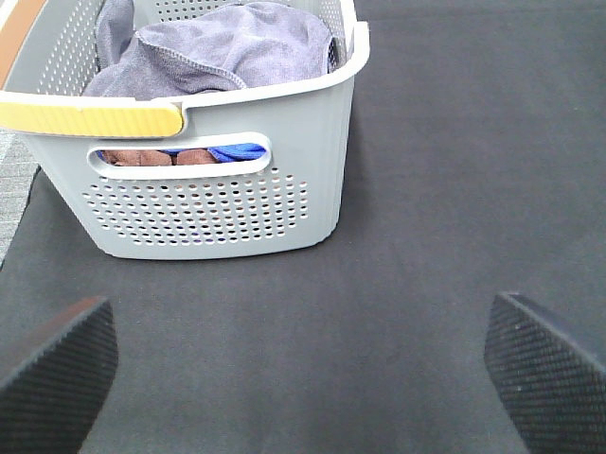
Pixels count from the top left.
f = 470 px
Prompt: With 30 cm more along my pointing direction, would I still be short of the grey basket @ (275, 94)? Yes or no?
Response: no

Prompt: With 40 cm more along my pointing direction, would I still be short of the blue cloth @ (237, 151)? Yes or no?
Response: no

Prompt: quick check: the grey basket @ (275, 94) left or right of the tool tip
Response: From what I can see, left.

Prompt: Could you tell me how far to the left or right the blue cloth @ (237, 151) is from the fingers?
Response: 5.3 cm left.

